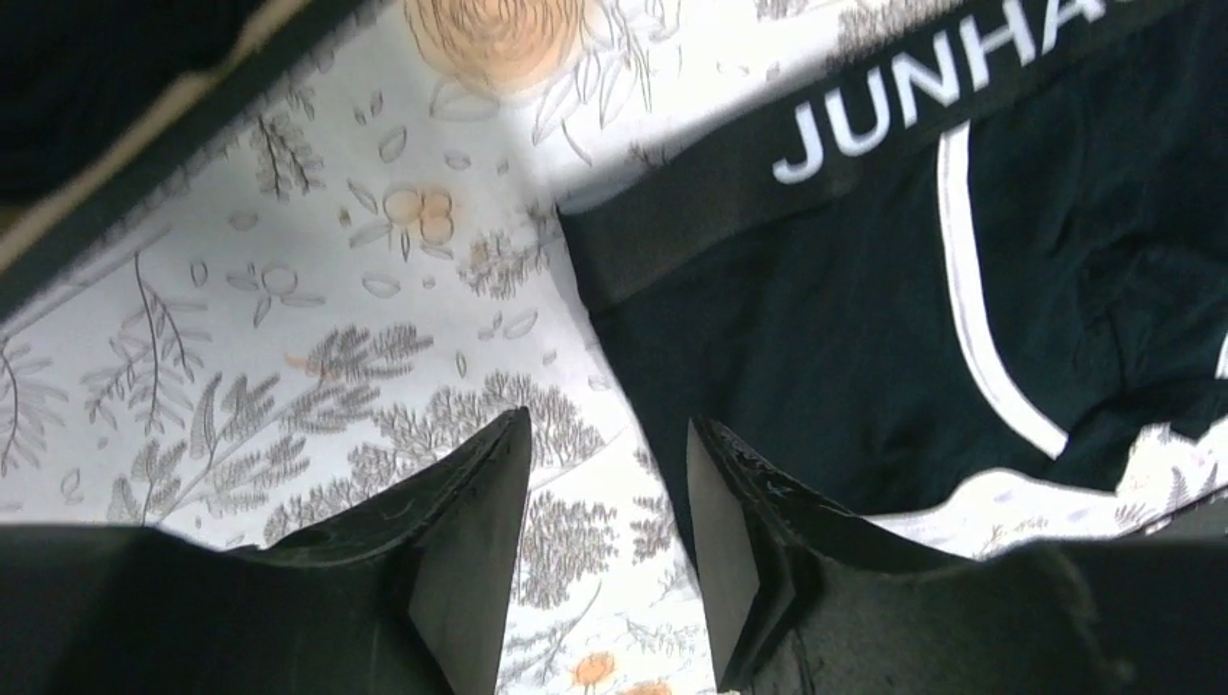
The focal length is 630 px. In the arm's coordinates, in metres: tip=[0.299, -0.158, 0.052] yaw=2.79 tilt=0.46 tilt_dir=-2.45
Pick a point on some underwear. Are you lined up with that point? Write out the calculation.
Underwear: at (905, 281)
Spot straight below the gripper: (575, 352)
Offset right in the picture ≈ 0.105 m
Offset up in the picture ≈ 0.016 m
Picture right, in the arm's axes = (cos(yaw), sin(yaw)) = (cos(2.79), sin(2.79)) = (-0.939, 0.344)
Picture up, in the arm's axes = (-sin(yaw), cos(yaw)) = (-0.344, -0.939)
Move = offset right · picture right + offset up · picture up = 0.105 · (-0.939, 0.344) + 0.016 · (-0.344, -0.939) = (-0.104, 0.021) m
Goal = tip + move = (0.299, -0.158) + (-0.104, 0.021) = (0.195, -0.137) m
Length of the move = √((-0.104)² + 0.021²) = 0.106 m
Lined up (within 0.02 m)? 0.106 ≥ 0.02, so no
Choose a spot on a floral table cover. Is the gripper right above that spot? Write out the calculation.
Floral table cover: at (343, 245)
Spot straight below the gripper: (575, 352)
Offset right in the picture ≈ -0.058 m
Offset up in the picture ≈ 0.038 m
Picture right, in the arm's axes = (cos(yaw), sin(yaw)) = (cos(2.79), sin(2.79)) = (-0.939, 0.344)
Picture up, in the arm's axes = (-sin(yaw), cos(yaw)) = (-0.344, -0.939)
Move = offset right · picture right + offset up · picture up = -0.058 · (-0.939, 0.344) + 0.038 · (-0.344, -0.939) = (0.041, -0.056) m
Goal = tip + move = (0.299, -0.158) + (0.041, -0.056) = (0.340, -0.214) m
Length of the move = √(0.041² + (-0.056)²) = 0.069 m
Lined up (within 0.02 m)? 0.069 ≥ 0.02, so no
